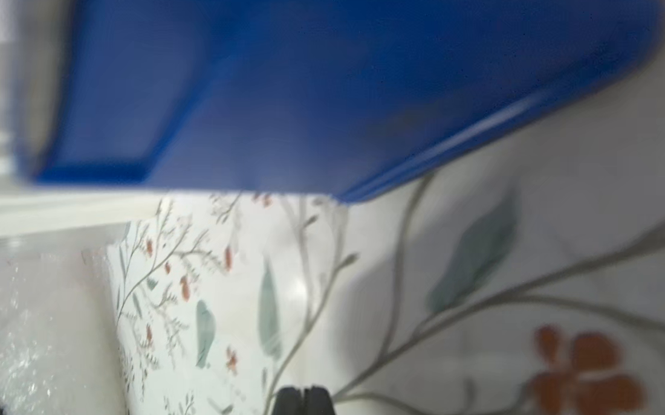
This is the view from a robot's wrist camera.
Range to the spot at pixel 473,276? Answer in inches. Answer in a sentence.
In this image, the depth of the spot at pixel 473,276 is roughly 3.1 in.

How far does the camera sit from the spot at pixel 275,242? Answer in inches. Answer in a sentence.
The depth of the spot at pixel 275,242 is 5.1 in.

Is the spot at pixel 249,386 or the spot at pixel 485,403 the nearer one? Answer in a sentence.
Between the spot at pixel 485,403 and the spot at pixel 249,386, the nearer to the camera turns out to be the spot at pixel 485,403.

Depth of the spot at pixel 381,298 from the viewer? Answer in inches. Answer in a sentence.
The camera sees the spot at pixel 381,298 at a depth of 3.8 in.

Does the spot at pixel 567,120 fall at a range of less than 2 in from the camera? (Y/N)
N

